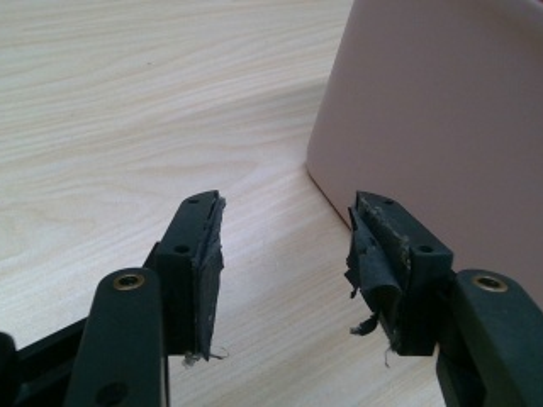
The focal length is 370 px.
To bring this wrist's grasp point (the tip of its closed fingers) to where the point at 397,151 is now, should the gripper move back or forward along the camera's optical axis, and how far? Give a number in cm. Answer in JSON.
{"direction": "forward", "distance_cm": 4.3}

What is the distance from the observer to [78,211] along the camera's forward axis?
0.594 feet

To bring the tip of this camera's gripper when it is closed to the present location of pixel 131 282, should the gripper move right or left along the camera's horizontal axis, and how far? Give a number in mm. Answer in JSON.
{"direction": "left", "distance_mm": 32}

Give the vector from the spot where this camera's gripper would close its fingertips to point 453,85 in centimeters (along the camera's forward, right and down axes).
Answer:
(1.2, 5.5, -4.1)

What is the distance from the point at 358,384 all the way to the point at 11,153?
0.693 feet

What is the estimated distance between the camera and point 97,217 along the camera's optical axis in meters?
0.181

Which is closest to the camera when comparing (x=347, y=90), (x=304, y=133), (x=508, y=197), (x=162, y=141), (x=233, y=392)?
(x=508, y=197)

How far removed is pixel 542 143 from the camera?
0.106 meters

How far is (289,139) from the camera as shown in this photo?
241 millimetres

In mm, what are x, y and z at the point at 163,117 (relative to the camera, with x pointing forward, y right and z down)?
(233, -69, -55)

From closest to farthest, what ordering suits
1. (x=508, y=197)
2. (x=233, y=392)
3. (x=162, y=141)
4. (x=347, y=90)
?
(x=508, y=197)
(x=233, y=392)
(x=347, y=90)
(x=162, y=141)

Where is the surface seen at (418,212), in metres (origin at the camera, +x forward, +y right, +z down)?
(0.155, 0.061, 0.004)

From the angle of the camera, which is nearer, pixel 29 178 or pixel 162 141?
pixel 29 178

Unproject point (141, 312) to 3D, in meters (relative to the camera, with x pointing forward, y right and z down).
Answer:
(0.061, -0.022, 0.018)

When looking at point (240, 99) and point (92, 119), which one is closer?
point (92, 119)

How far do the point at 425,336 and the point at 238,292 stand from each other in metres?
0.105

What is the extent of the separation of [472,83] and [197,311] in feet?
0.352

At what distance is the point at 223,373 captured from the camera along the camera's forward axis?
148 mm

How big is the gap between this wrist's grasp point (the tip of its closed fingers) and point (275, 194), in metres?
0.099

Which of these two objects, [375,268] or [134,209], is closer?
[375,268]

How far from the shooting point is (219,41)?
11.80 inches

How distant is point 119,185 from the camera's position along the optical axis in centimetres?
19.5

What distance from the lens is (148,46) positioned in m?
0.278

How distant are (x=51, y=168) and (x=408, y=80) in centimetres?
18.0

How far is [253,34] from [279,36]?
23 millimetres

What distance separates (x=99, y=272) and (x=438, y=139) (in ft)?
0.498

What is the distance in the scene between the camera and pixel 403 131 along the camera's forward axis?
0.149 metres
